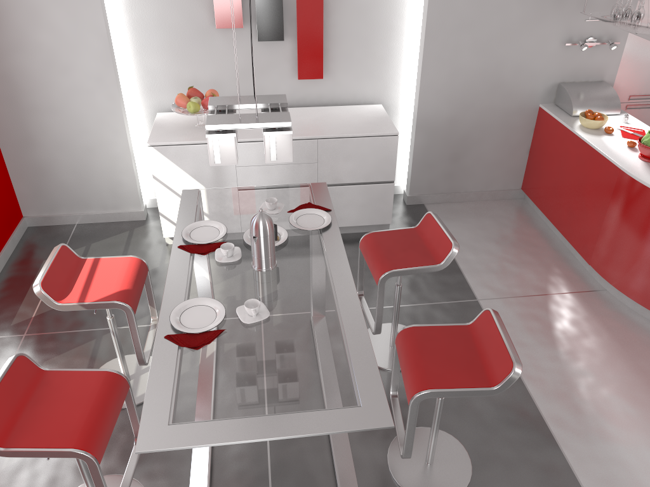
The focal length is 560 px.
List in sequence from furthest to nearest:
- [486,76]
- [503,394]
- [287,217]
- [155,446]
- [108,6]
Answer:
[486,76] > [108,6] > [503,394] > [287,217] > [155,446]

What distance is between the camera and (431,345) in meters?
2.46

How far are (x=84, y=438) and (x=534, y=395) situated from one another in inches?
92.8

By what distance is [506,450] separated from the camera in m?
2.88

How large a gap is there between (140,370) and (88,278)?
742 millimetres

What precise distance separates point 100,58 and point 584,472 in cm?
399

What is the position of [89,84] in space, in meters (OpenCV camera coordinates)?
(-1.72, -1.17, 4.12)

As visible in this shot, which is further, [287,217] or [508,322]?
[508,322]

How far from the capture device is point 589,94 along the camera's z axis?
14.6 feet

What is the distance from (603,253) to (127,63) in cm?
375

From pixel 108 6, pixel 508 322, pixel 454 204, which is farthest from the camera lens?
pixel 454 204

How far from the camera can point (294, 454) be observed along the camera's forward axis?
285 centimetres

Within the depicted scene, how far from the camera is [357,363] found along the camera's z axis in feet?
6.59

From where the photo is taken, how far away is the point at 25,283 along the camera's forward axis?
4.03 meters

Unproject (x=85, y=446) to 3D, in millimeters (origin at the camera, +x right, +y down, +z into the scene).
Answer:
(-862, 732, 2026)

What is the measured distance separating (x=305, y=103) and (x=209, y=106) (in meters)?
2.60

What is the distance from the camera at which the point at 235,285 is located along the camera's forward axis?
238 centimetres

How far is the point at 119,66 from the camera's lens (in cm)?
428

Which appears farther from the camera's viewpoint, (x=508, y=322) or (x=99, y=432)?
(x=508, y=322)

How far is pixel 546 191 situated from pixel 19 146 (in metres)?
4.19

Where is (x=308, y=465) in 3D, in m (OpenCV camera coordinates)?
(-0.08, 1.11, 2.80)

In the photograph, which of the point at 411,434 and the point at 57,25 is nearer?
the point at 411,434

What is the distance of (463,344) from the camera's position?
246 cm
